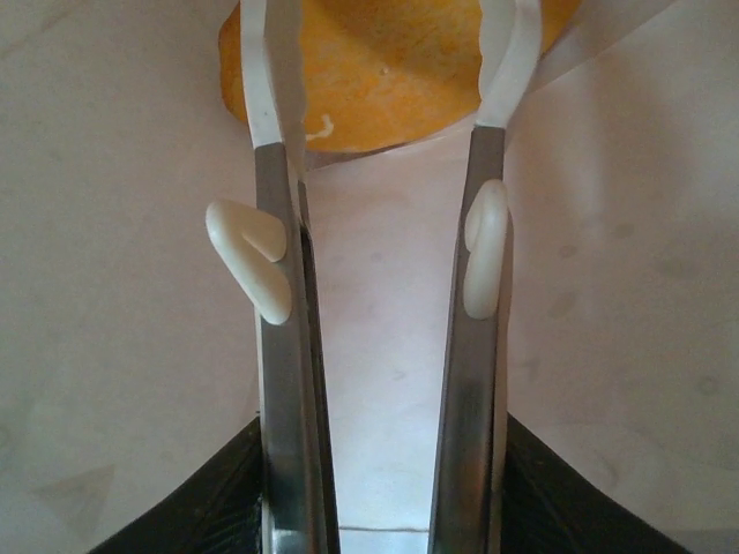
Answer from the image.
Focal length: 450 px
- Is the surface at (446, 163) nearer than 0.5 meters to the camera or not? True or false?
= True
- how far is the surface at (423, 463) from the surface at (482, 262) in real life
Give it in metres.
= 0.148
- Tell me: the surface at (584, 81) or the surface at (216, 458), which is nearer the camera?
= surface at (216, 458)
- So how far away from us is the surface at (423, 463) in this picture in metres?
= 0.202
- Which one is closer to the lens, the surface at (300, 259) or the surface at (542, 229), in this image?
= surface at (300, 259)
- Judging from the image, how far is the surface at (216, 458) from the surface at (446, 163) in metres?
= 0.183
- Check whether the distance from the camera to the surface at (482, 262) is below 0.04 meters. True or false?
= False
